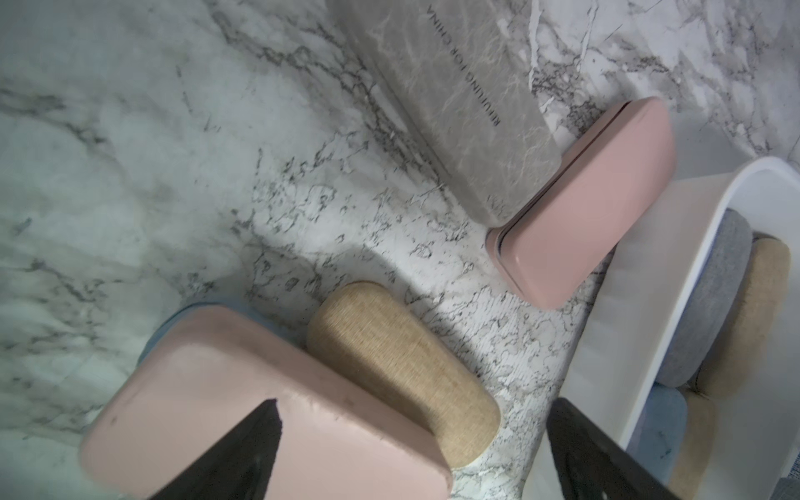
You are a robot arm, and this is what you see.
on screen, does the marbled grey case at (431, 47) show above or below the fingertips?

Above.

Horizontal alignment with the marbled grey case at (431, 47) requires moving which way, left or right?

right

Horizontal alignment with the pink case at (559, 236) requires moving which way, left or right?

right

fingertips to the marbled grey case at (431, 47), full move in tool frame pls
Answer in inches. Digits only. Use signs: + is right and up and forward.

(0.5, 4.4, 4.4)

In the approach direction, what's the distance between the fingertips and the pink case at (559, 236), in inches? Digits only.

4.5

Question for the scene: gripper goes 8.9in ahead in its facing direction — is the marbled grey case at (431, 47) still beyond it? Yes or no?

No.

